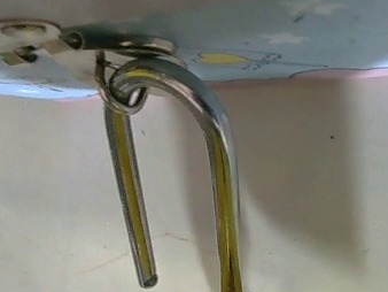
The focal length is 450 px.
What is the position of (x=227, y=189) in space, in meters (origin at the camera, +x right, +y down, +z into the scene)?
(0.006, 0.007, 0.072)

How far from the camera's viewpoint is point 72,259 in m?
0.152

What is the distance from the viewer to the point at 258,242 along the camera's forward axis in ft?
0.351

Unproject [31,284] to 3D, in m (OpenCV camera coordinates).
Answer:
(-0.058, 0.050, 0.168)

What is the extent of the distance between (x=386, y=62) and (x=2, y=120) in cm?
14.6

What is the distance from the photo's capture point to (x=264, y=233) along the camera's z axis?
0.106m

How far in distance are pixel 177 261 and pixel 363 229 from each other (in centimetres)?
5.3

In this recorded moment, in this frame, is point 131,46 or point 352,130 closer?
point 131,46

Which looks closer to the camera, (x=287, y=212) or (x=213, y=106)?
(x=213, y=106)

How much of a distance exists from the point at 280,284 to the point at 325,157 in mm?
32

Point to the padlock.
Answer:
(230, 261)

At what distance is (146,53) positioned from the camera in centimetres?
7.2

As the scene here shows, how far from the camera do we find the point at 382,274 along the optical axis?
0.289 ft

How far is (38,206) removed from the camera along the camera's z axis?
0.165 meters

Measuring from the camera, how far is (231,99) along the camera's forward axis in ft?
0.366

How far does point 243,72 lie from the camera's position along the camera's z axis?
9.6 centimetres

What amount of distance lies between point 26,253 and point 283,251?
10.7 centimetres

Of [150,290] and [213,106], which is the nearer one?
[213,106]
